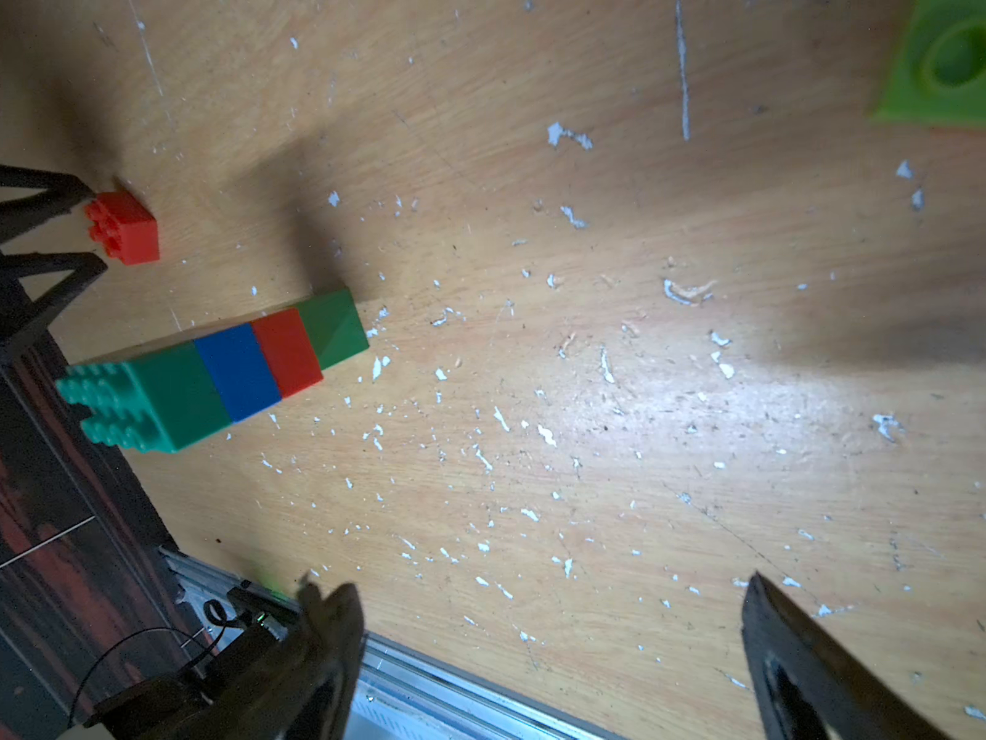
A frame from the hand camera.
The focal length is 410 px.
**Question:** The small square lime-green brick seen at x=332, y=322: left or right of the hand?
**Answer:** Left, as far as I can tell.

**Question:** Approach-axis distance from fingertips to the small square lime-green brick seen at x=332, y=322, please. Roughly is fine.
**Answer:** Looks like 12 centimeters.

